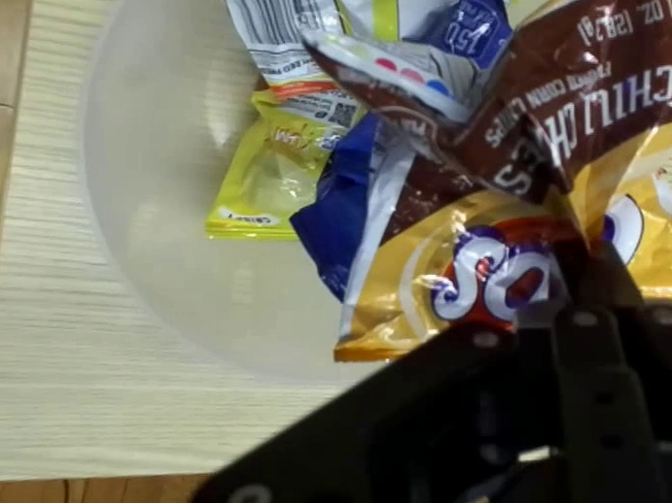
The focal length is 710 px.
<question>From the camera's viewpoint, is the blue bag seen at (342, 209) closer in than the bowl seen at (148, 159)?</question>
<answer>Yes.</answer>
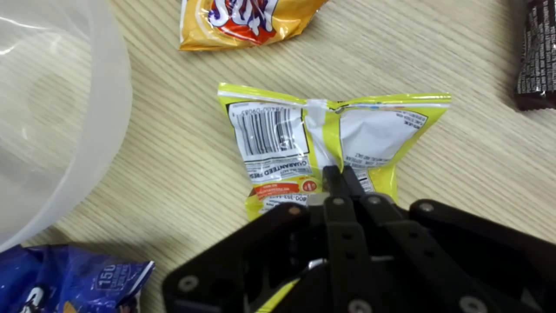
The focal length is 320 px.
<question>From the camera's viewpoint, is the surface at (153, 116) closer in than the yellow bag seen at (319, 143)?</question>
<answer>No.</answer>
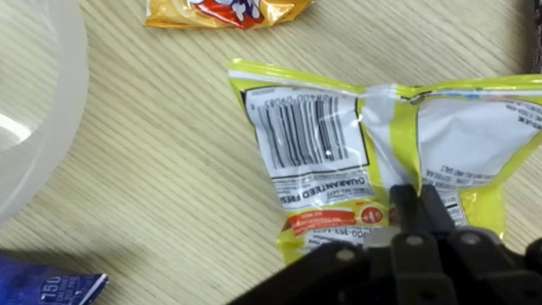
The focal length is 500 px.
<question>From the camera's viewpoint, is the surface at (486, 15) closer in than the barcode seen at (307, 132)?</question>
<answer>No.</answer>
